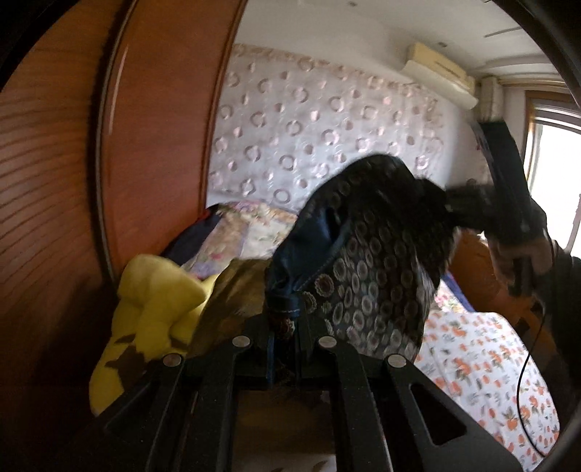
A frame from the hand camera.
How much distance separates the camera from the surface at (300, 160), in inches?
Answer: 73.6 in
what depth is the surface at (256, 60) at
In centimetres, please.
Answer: 147.6 cm
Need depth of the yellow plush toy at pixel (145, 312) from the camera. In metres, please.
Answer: 0.299 m
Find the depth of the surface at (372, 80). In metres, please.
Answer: 1.498 m
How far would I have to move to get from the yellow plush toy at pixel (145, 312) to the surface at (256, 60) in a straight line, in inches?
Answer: 82.3 in
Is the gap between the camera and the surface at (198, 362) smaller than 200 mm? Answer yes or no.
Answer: Yes
